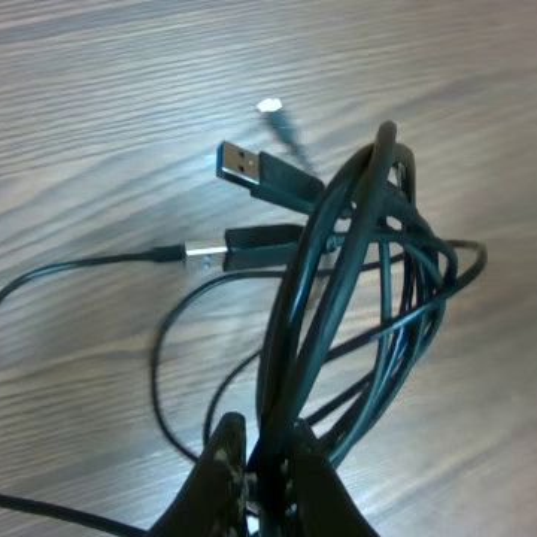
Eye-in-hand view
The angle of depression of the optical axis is 78°.
